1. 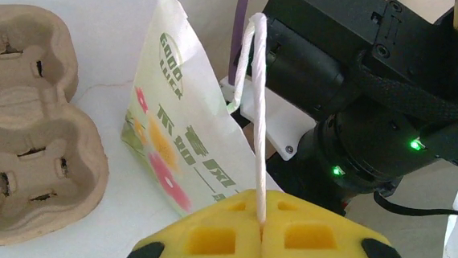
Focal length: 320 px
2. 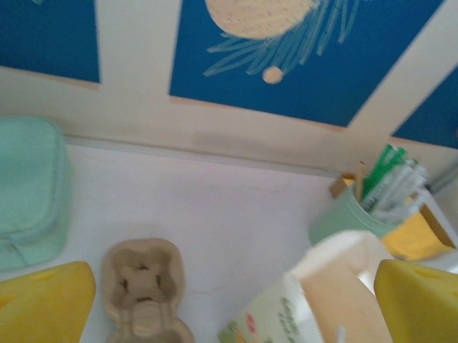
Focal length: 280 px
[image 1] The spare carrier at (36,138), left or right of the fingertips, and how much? 204 millimetres to the left
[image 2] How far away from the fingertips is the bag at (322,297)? 320 millimetres
